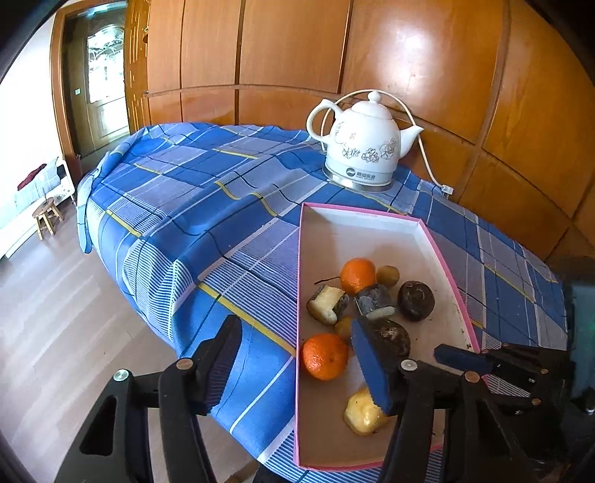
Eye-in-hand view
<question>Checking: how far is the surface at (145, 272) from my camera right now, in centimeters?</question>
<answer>Roughly 24.6 centimeters.</answer>
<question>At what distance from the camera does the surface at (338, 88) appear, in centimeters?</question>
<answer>Roughly 48.4 centimeters.</answer>
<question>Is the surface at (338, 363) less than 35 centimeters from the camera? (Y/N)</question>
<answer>Y.</answer>
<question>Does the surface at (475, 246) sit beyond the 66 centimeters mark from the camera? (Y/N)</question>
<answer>N.</answer>
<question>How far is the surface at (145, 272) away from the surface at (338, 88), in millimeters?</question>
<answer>Roughly 613 millimeters.</answer>
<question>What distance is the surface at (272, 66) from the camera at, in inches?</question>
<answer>Roughly 20.3 inches.</answer>
